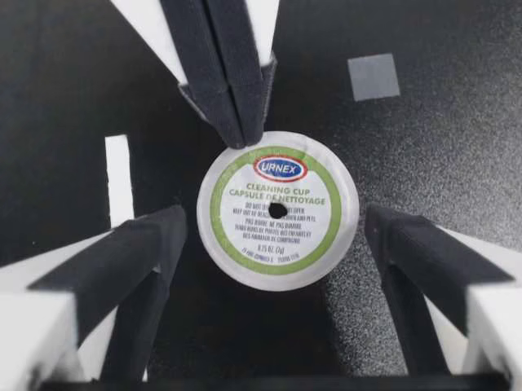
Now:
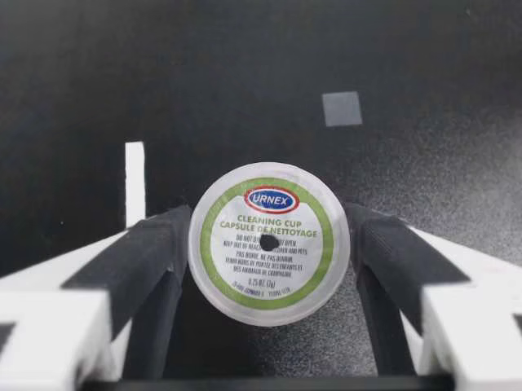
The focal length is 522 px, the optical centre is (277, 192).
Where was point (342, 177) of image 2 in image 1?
[378, 165]
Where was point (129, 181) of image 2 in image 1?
[112, 185]
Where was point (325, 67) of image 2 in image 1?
[350, 24]
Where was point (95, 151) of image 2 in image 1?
[69, 149]
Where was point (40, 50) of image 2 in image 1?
out of view
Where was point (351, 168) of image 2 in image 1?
[389, 153]
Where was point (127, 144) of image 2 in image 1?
[107, 139]
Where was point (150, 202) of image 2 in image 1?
[140, 210]
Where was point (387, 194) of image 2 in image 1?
[437, 184]
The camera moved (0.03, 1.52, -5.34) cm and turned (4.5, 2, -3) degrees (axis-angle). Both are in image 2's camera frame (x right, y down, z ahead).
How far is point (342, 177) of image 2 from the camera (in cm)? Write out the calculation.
In image 1: (378, 165)
Lens distortion: small
Without the rotation = (378, 165) rotated by (-4.5, -2, 3) degrees = (359, 211)
Disparity in y = 211 - 177 = 34 px
Pixels from centre = 211 - 192 = 19 px
Depth = (focal length * move down - pixels from centre * move ahead) / disparity = (522 * 1.52 - 19 * (-5.34)) / 34 = (793.44 - (-101.46)) / 34 = 894.9 / 34 = 26.3 cm
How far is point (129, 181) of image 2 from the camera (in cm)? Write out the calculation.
In image 1: (112, 185)
Lens distortion: small
Without the rotation = (112, 185) rotated by (-4.5, -2, 3) degrees = (91, 217)
Disparity in x = 91 - 129 = -38 px
Pixels from centre = 91 - 277 = -186 px
Depth = (focal length * move right - pixels from centre * move ahead) / disparity = (522 * 0.03 - (-186) * (-5.34)) / (-38) = (15.66 - 993.24) / (-38) = -977.58 / (-38) = 25.7 cm
